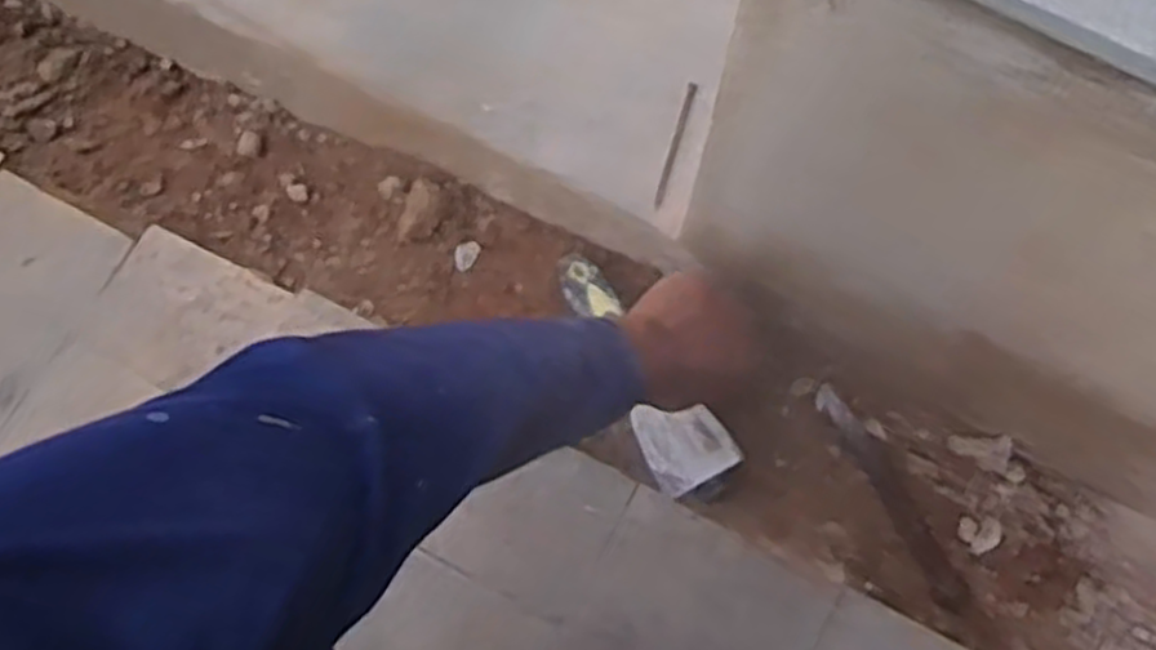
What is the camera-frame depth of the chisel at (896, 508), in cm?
70.6
